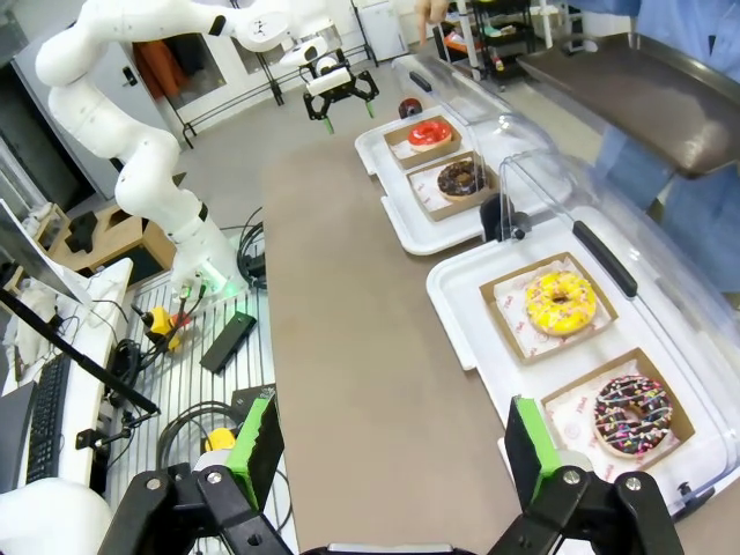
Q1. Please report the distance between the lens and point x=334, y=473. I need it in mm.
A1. 482 millimeters.

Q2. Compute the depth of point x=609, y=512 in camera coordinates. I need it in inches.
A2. 3.1 inches.

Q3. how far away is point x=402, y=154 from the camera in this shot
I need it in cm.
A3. 86.2 centimeters.

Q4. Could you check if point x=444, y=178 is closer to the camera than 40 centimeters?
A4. Nope.

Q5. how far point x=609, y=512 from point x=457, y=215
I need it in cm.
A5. 65.1 centimeters.

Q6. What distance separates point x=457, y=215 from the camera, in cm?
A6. 70.1 centimeters.

